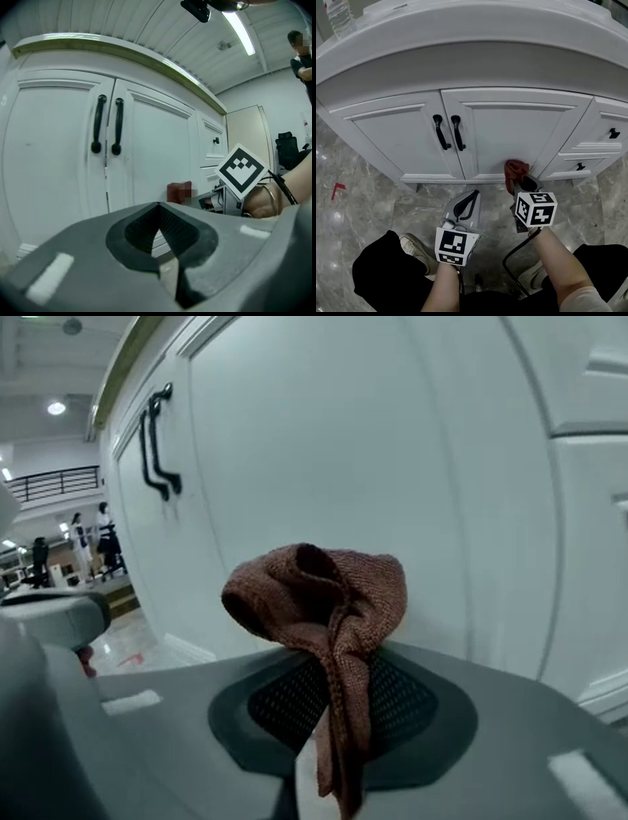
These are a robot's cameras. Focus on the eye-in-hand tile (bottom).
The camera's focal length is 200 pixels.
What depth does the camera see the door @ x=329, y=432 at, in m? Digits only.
0.097
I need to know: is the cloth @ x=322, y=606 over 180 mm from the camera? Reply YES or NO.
NO
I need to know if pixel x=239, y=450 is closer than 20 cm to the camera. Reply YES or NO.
YES
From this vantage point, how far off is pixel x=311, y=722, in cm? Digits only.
8.8
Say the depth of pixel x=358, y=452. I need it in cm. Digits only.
9.3
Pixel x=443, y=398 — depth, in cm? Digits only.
6.1
